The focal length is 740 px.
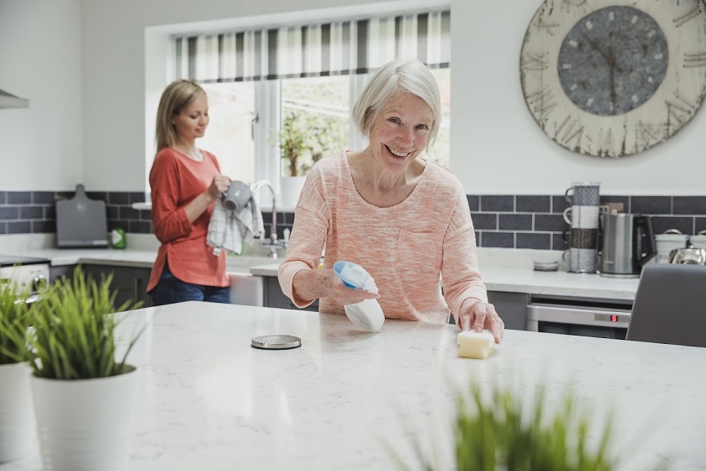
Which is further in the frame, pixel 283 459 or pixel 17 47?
pixel 17 47

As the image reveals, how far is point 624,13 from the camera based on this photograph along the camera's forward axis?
10.6ft

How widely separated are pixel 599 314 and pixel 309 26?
2.37 meters

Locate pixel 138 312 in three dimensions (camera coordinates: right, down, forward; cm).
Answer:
(-53, 19, 182)

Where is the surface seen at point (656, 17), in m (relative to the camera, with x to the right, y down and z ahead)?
(1.29, -0.93, 3.16)

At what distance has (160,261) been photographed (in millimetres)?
3131

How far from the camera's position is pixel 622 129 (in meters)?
3.24

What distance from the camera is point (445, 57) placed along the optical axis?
3855 millimetres

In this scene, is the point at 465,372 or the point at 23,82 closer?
the point at 465,372

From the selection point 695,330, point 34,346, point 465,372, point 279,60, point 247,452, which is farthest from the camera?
point 279,60

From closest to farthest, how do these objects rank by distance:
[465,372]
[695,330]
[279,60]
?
[465,372], [695,330], [279,60]

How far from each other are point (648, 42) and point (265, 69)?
2129 mm

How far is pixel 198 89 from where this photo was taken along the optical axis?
3125 mm

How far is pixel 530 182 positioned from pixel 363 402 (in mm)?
2580

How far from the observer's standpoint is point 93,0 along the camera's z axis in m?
4.70

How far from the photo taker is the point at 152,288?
315cm

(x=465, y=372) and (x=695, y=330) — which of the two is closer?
(x=465, y=372)

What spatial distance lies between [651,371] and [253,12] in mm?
3427

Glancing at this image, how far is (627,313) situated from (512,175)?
101 cm

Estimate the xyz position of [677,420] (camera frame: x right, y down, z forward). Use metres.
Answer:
(0.44, 0.25, 1.01)

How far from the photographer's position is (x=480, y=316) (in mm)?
1569

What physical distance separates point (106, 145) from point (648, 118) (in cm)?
319

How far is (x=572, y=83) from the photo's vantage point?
334cm
